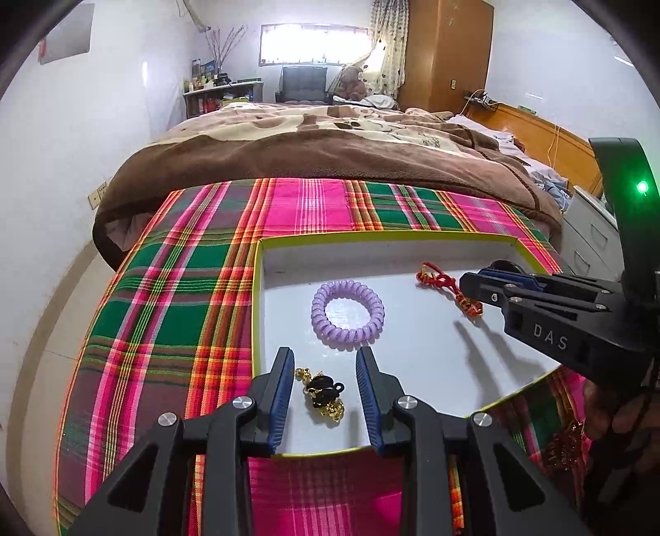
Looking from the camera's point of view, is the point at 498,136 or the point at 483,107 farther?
the point at 483,107

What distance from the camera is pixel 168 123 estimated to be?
60.19 inches

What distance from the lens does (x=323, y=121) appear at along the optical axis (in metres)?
0.888

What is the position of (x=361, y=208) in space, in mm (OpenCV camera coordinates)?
(42, -95, 291)

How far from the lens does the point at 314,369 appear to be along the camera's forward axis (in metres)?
0.150

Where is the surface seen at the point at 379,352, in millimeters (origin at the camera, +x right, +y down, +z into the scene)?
(34, 42, 160)

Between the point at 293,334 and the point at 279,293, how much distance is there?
3.9 centimetres

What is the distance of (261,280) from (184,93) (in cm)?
266.0

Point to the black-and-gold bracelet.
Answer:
(324,392)

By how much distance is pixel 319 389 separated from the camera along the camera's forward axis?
12.9 cm

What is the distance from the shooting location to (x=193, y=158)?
54.6 centimetres

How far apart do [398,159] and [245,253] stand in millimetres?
607

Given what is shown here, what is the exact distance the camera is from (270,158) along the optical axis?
58.5 centimetres

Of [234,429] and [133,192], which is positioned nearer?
[234,429]

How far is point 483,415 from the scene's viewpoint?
64 millimetres

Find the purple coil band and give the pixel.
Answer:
(347, 309)

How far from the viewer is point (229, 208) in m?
0.278

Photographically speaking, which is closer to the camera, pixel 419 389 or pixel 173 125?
pixel 419 389

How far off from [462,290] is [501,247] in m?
0.120

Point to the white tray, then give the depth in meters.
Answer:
(413, 358), 0.158 meters
